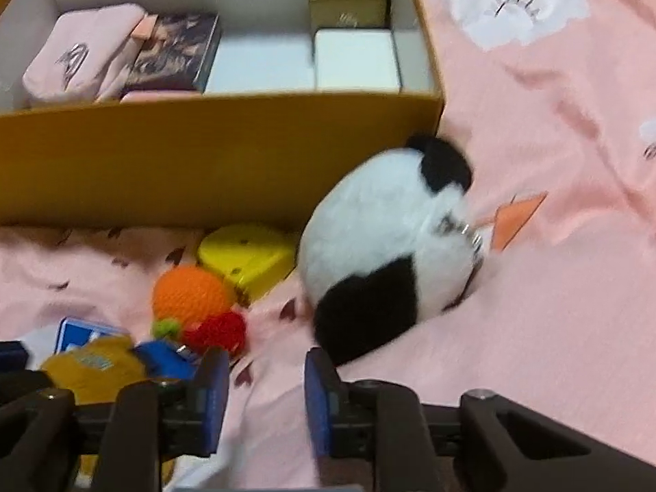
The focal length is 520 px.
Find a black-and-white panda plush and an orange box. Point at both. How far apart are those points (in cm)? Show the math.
Black-and-white panda plush: at (381, 247), depth: about 18.1 cm
Orange box: at (168, 158), depth: about 26.0 cm
Offset across the image: about 10.2 cm
Depth offset = 26.0 - 18.1 = 7.9 cm
Total distance = sqrt(offset across the image^2 + depth offset^2) = sqrt(10.2^2 + 7.9^2) = 12.9 cm
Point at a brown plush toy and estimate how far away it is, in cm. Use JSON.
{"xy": [92, 368], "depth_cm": 19.6}
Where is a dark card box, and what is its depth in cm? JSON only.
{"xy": [175, 52], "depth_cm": 37.5}
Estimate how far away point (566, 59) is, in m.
0.334
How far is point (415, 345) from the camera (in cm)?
16.2
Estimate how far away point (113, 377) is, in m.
0.194
